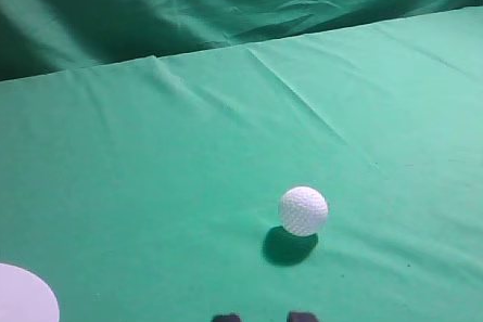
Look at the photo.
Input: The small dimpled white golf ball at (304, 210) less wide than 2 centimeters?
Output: Nope
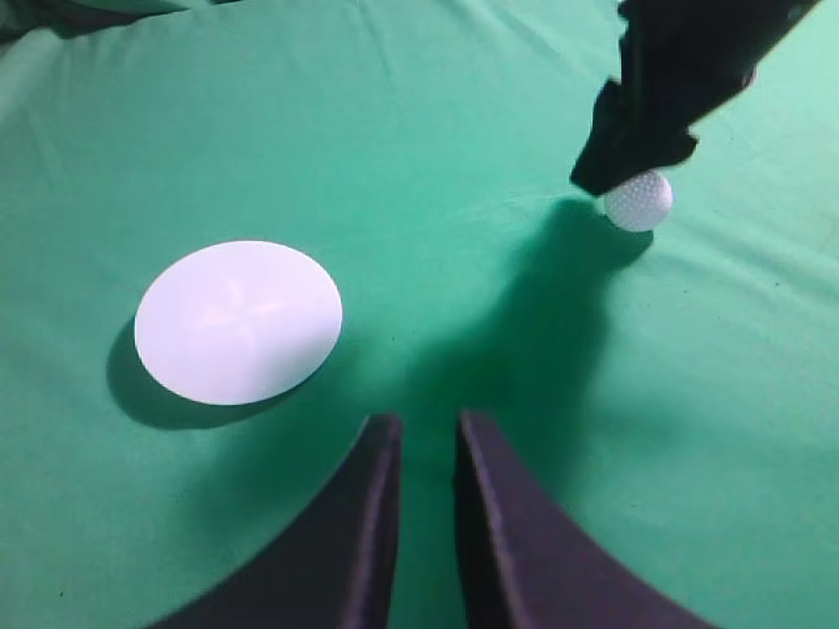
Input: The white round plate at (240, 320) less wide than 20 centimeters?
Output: Yep
